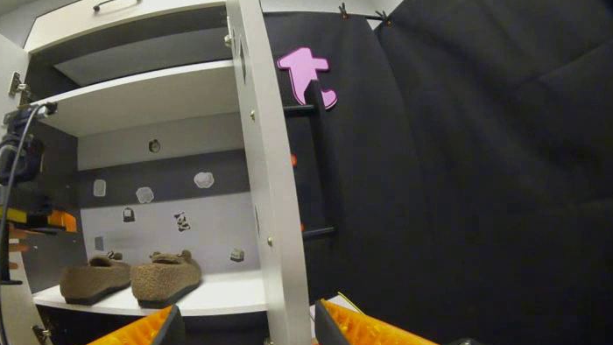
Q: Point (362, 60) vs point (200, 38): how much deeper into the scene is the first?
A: 0.557 metres.
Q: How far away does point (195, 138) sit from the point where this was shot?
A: 0.700 metres.
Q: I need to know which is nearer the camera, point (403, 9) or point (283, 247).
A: Point (283, 247).
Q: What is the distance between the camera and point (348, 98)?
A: 1.076 metres.
